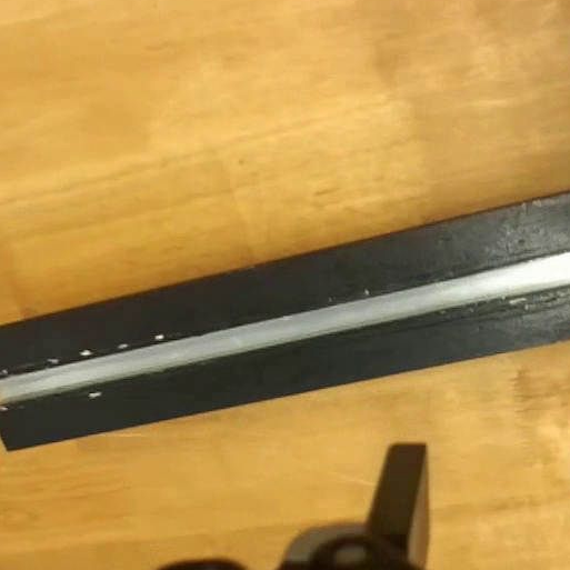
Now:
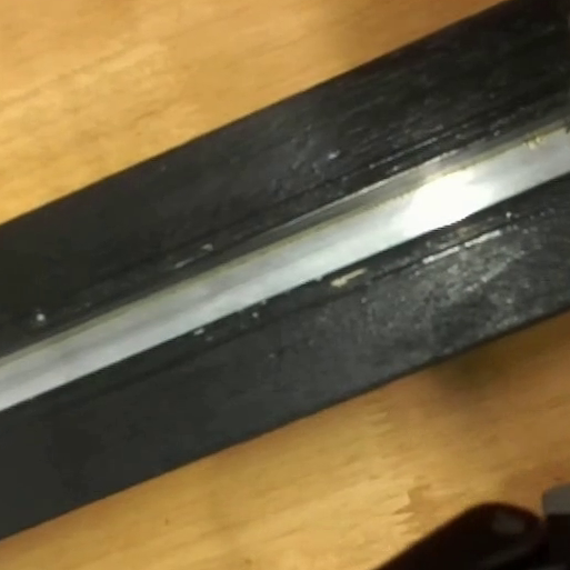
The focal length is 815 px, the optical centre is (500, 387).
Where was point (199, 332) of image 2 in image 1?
[442, 312]
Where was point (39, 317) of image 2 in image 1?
[366, 292]
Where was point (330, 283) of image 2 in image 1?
[508, 301]
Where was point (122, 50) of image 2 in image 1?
[385, 101]
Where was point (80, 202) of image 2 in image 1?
[391, 242]
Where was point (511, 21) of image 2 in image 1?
out of view
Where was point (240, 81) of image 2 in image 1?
[453, 133]
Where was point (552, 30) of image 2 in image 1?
out of view
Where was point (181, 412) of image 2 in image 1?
[430, 346]
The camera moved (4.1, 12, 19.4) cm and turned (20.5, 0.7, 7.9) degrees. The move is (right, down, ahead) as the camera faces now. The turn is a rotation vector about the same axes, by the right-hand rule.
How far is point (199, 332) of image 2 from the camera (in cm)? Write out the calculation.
Same point in image 1: (442, 312)
Lens distortion: small
Corrected for the turn = (442, 312) rotated by (-20.5, -0.7, -7.9) degrees = (440, 618)
Shift in y = 618 - 332 = 286 px
Pixels from centre = 618 - 387 = 231 px
Depth = (focal length · move down - pixels from centre · move ahead) / shift = (815 · 12 - 231 · 19.4) / 286 = (9780 - 4481.4) / 286 = 5298.6 / 286 = 18.5 cm
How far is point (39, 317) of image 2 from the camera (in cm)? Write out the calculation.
Same point in image 1: (366, 292)
Lens distortion: small
Corrected for the turn = (366, 292) rotated by (-20.5, -0.7, -7.9) degrees = (360, 608)
Shift in x = 360 - 39 = 321 px
Pixels from centre = 360 - 500 = -140 px
Depth = (focal length · move right - pixels from centre · move ahead) / shift = (815 · 4.1 - (-140) · 19.4) / 321 = (3341.5 - (-2716)) / 321 = 6057.5 / 321 = 18.9 cm
